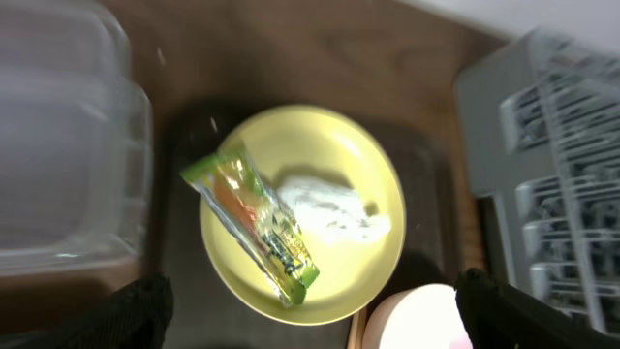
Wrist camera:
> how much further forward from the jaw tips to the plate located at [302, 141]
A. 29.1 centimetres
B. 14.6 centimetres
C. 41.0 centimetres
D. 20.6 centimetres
D
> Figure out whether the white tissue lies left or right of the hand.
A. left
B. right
B
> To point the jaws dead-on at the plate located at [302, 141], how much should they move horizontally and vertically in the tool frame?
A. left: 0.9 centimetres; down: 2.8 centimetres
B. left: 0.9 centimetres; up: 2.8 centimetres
A
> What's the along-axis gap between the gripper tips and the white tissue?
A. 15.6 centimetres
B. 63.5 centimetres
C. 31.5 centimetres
A
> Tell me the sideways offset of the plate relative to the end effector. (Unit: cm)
left: 0.9 centimetres
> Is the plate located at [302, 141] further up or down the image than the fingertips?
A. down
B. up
B
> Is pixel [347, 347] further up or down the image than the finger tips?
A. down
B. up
A
